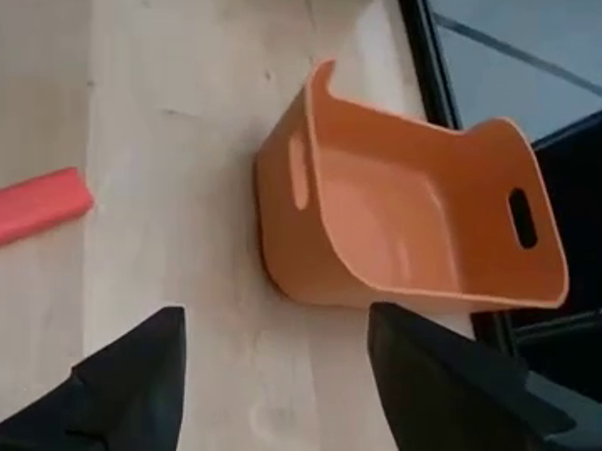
depth reading for pixel (319,237): 281 mm
depth reading for pixel (237,190): 350 mm
depth reading for pixel (99,337): 264 mm
depth reading for pixel (386,49): 508 mm
